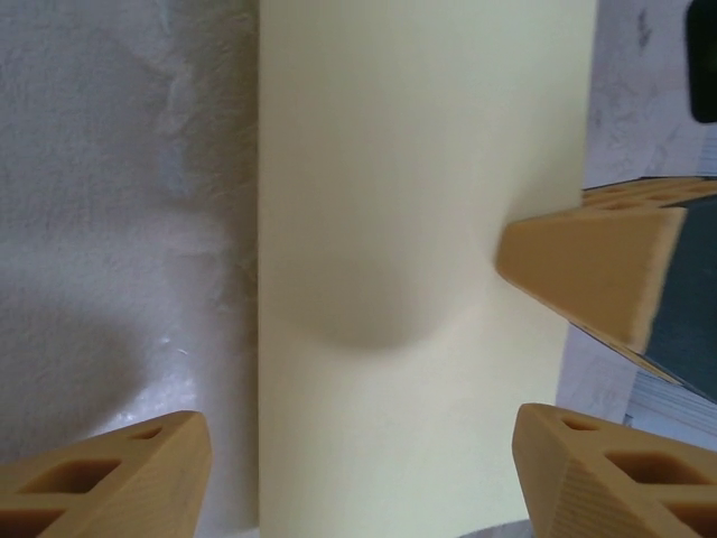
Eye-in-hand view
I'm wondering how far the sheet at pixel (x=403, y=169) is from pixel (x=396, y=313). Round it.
4 cm

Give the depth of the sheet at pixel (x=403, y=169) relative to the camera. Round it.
11 cm from the camera.

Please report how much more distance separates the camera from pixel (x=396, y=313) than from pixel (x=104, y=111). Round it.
by 3 cm

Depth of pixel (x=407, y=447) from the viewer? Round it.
The camera is 13 cm from pixel (x=407, y=447).

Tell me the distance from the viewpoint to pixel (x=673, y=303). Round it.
Close to 10 cm.

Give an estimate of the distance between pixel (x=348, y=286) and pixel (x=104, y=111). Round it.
~6 cm

